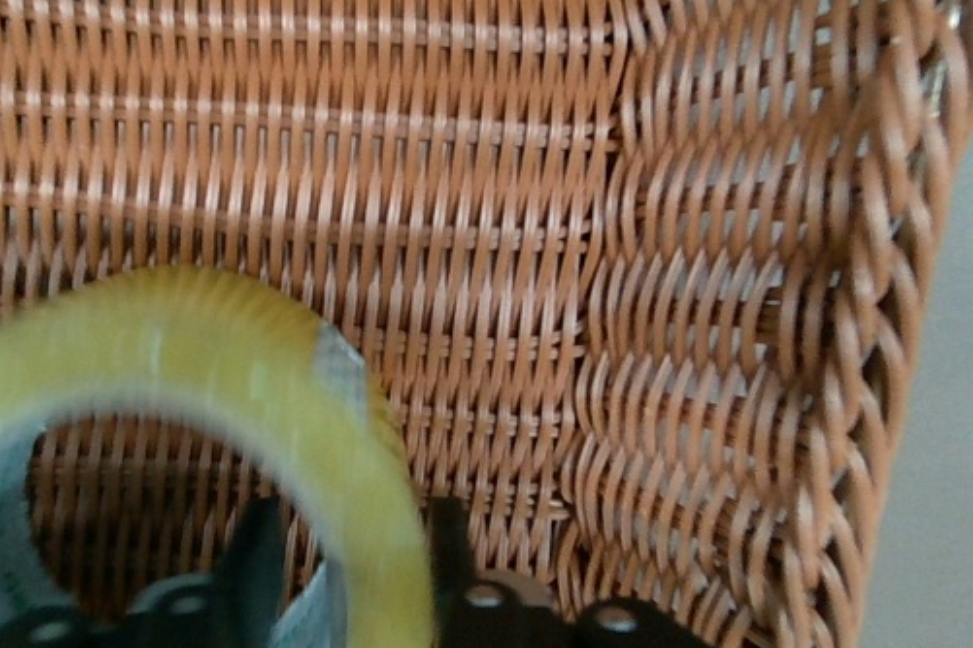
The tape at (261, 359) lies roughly 6.0 centimetres from the fingertips.
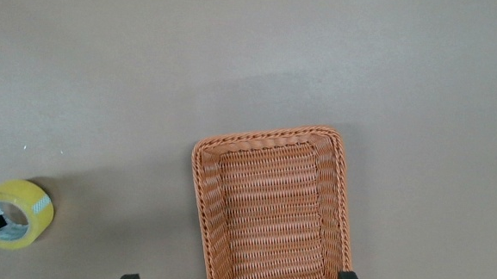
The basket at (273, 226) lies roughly 44.6 centimetres from the fingertips.
